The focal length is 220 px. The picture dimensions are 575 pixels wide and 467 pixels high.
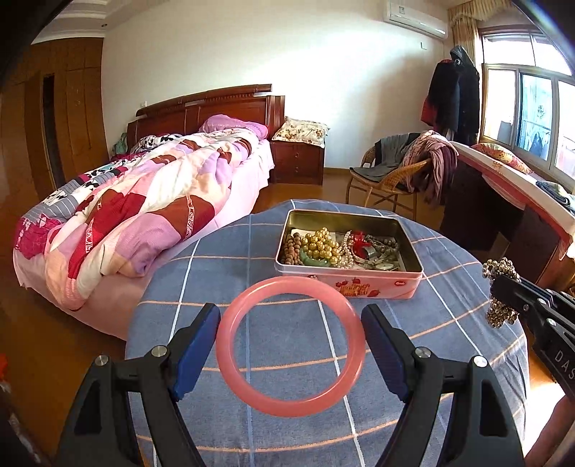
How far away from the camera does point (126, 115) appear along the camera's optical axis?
2002mm

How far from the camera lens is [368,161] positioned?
4.740 ft

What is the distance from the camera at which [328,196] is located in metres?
1.992

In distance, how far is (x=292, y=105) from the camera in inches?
80.31

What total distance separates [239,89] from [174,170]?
171.4 centimetres

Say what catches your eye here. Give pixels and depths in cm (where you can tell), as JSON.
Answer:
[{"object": "bench", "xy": [230, 251], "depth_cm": 34.2}, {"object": "pink bangle", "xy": [290, 346]}]

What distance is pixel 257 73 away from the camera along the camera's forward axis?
5.999 feet

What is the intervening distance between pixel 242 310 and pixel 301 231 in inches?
11.50

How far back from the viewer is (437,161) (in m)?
0.893

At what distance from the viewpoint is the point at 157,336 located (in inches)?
8.29

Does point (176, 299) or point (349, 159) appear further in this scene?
point (349, 159)

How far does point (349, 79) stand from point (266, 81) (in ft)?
2.952

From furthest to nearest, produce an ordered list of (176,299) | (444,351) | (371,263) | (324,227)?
(324,227)
(371,263)
(176,299)
(444,351)

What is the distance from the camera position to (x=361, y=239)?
1.136 feet

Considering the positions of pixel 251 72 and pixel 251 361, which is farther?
pixel 251 72

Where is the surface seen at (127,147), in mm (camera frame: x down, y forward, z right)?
(-1298, 2071, -2103)

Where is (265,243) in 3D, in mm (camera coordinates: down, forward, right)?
(-7, 367, -41)

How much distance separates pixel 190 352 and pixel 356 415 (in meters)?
0.174
